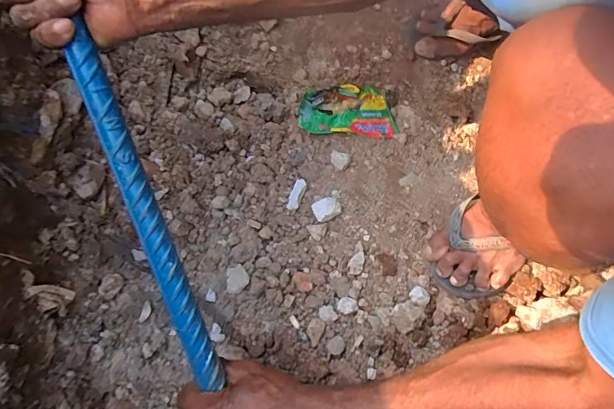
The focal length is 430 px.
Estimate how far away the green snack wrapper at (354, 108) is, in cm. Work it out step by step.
Edges: (297, 113), (395, 120)
Real size ≈ 14.9 cm
Size in pixels = √((395 − 297)² + (120 − 113)²) = 98 px
Depth = focal length × real size / size in pixels = 430 × 14.9 / 98 = 65.4 cm
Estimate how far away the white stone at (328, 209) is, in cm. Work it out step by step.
Edges: (313, 214), (339, 203)
Real size ≈ 4.0 cm
Size in pixels = √((339 − 313)² + (214 − 203)²) = 28 px
Depth = focal length × real size / size in pixels = 430 × 4.0 / 28 = 61.4 cm
